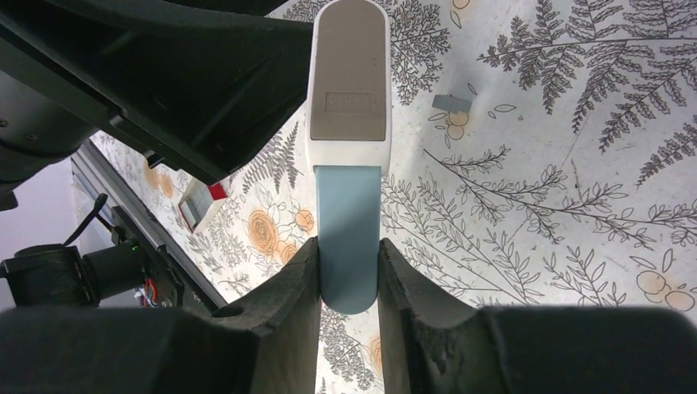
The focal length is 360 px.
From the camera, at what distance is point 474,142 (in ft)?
0.57

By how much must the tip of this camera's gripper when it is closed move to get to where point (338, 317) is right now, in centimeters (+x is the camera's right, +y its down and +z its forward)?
(-0.9, 6.8, 11.4)

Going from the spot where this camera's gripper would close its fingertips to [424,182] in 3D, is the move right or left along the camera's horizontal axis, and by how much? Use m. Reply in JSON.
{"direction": "right", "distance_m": 0.040}

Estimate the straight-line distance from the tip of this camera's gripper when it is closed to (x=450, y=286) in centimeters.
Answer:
8.0

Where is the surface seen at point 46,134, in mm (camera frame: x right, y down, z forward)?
(-117, -26, 135)

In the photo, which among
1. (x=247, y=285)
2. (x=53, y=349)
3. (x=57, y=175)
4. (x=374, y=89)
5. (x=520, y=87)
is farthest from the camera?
(x=57, y=175)

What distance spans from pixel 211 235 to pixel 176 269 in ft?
0.37

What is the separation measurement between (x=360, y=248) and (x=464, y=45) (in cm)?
11.0

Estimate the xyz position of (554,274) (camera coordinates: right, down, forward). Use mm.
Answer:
(93, 34, 162)

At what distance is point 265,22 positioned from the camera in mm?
124

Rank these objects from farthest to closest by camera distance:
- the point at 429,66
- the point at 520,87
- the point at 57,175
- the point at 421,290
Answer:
the point at 57,175, the point at 429,66, the point at 520,87, the point at 421,290

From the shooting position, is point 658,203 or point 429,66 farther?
point 429,66

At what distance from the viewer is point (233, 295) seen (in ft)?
1.18

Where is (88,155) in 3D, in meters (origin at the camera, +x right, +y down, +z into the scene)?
(-0.432, -0.075, 0.576)

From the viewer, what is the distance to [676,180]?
0.13 metres

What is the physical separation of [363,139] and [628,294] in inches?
5.10

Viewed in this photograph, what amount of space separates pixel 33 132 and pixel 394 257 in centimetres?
14.1

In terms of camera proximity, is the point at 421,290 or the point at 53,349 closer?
the point at 53,349

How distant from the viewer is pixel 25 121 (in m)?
0.13

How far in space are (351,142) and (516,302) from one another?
4.94 inches

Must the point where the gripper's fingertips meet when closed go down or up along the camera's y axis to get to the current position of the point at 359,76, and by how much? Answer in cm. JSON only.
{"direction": "up", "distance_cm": 5.9}

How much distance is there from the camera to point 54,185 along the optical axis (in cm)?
64.6

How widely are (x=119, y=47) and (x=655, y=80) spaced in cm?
17.9

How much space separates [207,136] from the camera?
0.14 meters

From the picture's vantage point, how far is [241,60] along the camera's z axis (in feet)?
0.42

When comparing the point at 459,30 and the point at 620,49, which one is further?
the point at 459,30

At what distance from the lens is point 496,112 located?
0.536 ft
